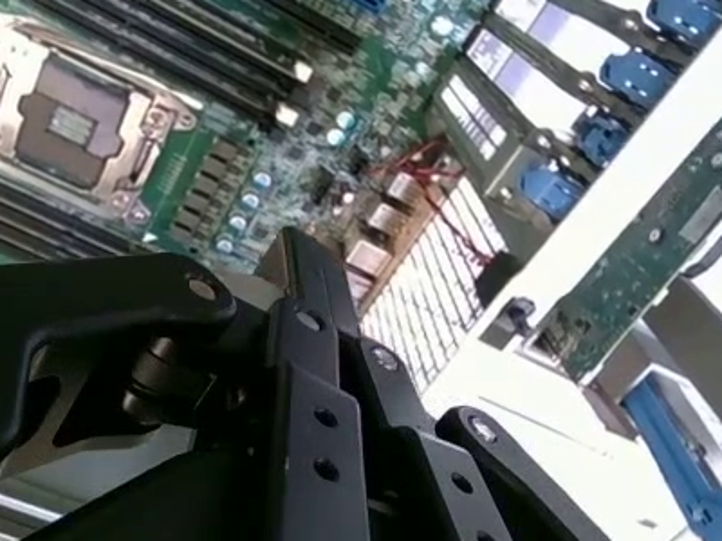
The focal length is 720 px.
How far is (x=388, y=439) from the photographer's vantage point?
0.10 meters

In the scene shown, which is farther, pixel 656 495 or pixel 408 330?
pixel 656 495

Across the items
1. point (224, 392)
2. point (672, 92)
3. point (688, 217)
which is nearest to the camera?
point (224, 392)

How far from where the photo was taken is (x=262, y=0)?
310 mm

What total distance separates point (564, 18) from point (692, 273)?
0.13 metres

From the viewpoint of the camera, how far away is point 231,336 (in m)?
0.11

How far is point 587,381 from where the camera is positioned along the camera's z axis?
1.164 feet

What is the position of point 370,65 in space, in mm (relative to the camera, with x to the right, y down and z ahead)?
(4, -93, 331)

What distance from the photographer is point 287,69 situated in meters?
0.32

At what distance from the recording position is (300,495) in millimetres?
73

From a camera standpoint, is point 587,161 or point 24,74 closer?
point 587,161

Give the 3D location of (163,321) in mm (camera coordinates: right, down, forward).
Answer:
(-28, 7, 98)

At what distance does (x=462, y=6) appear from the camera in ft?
1.06

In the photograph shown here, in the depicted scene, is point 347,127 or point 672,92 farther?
point 347,127

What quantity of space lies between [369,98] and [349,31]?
34 mm

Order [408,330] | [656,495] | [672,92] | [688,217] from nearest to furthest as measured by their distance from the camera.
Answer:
[672,92] < [408,330] < [688,217] < [656,495]

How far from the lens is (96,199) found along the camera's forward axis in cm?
34.4

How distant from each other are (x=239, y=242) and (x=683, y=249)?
20.6 centimetres

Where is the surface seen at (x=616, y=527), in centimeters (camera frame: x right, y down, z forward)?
(18.4, 18.8, 53.6)

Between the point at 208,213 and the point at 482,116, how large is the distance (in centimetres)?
14.7

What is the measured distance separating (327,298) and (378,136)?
226mm

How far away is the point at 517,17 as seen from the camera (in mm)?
325

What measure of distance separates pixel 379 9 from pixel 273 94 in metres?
0.06
